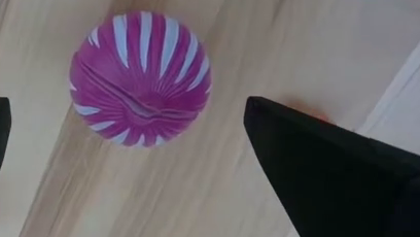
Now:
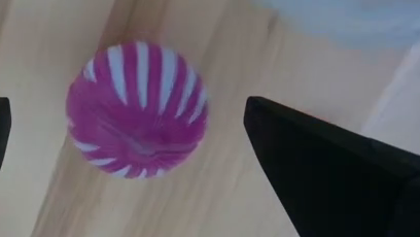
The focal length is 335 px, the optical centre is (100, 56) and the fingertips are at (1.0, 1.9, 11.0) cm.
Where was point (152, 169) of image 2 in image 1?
[152, 135]
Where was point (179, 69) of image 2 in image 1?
[182, 37]
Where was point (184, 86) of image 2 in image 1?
[186, 53]
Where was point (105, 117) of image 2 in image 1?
[107, 81]
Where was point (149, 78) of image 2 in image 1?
[151, 44]
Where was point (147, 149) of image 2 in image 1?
[148, 113]
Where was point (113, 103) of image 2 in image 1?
[115, 66]
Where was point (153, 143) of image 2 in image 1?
[154, 108]
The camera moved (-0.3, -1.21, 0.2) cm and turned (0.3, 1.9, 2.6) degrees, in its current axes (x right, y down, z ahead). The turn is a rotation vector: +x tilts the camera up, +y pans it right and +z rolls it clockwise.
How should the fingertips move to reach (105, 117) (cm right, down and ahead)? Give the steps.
Match in image 1: (107, 81)
Lens distortion: small
With the camera's turn undone = (107, 81) rotated by (-0.3, -1.9, -2.6) degrees = (97, 83)
Parallax in y = 83 − 117 = -34 px
Pixels from centre = 83 − 56 = 27 px
Depth = (focal length × move down − pixels from centre × move ahead) ÷ parallax = (335 × (-1.21) − 27 × 0.2) ÷ (-34) = (-405.35 − 5.4) ÷ (-34) = -410.75 ÷ (-34) = 12.1 cm
Right of the camera = (x − centre x) × depth ÷ focal length = (105 − 100) × 12.1 ÷ 335 = 0.2 cm
Down from the camera = (y − centre y) × depth ÷ focal length = (117 − 56) × 12.1 ÷ 335 = 2.2 cm
From the fingertips = (right, down, depth) − fingertips = (0.2, 2.2, 12.1) − (1.0, 1.9, 11.0) = (-0.8, 0.3, 1.1) cm
Between the fingers? maybe
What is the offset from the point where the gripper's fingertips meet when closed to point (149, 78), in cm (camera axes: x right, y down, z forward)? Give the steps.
Match in image 1: (151, 44)
Lens distortion: small
With the camera's turn undone = (151, 44) rotated by (-0.3, -1.9, -2.6) degrees = (139, 44)
Parallax in y = 44 − 78 = -34 px
Pixels from centre = 44 − 56 = -12 px
Depth = (focal length × move down − pixels from centre × move ahead) ÷ parallax = (335 × (-1.21) − (-12) × 0.2) ÷ (-34) = (-405.35 − (-2.4)) ÷ (-34) = -402.95 ÷ (-34) = 11.9 cm
Right of the camera = (x − centre x) × depth ÷ focal length = (149 − 100) × 11.9 ÷ 335 = 1.7 cm
Down from the camera = (y − centre y) × depth ÷ focal length = (78 − 56) × 11.9 ÷ 335 = 0.8 cm
From the fingertips = (right, down, depth) − fingertips = (1.7, 0.8, 11.9) − (1.0, 1.9, 11.0) = (0.7, -1.1, 0.9) cm
Between the fingers? maybe
